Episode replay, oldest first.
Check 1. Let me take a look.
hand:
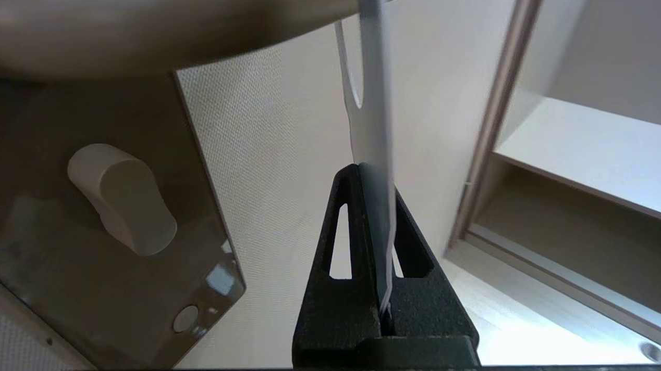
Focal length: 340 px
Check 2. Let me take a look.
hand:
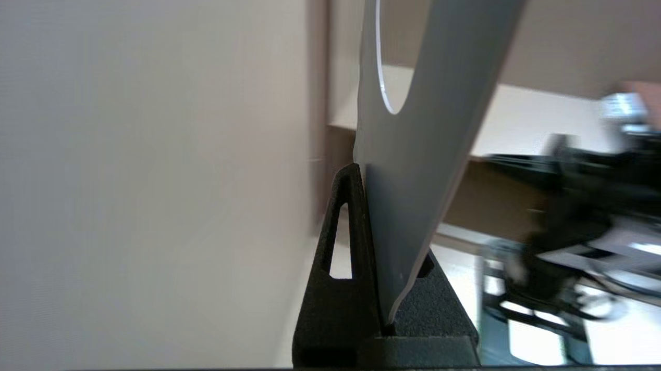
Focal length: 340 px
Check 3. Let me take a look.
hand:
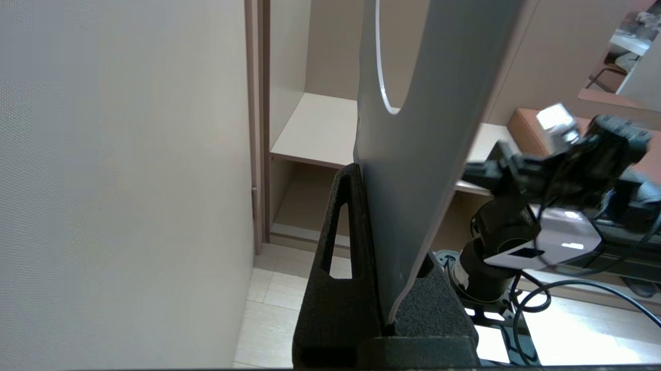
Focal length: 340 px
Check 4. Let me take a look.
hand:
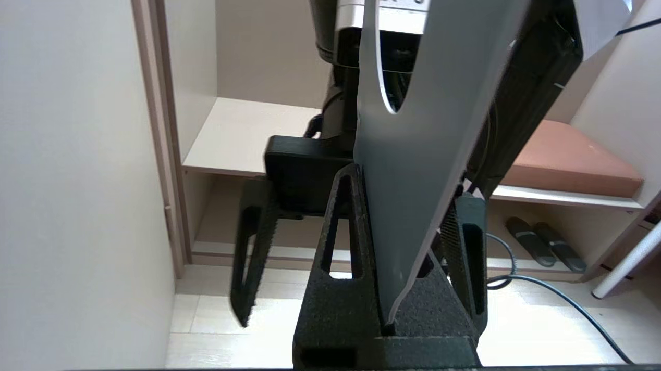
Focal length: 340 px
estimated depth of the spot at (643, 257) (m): 1.15
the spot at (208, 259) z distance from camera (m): 1.13
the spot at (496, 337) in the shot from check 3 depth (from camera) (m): 0.52
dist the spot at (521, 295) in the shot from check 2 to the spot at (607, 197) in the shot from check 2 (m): 0.21
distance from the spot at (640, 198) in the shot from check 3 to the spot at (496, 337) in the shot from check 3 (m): 0.28
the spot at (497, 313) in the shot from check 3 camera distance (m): 0.54
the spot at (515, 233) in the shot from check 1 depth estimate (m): 1.23
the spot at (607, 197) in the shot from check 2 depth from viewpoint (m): 0.36
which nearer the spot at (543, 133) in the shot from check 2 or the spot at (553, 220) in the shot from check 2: spot at (553, 220) in the shot from check 2
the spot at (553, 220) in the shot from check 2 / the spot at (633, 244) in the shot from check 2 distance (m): 0.08
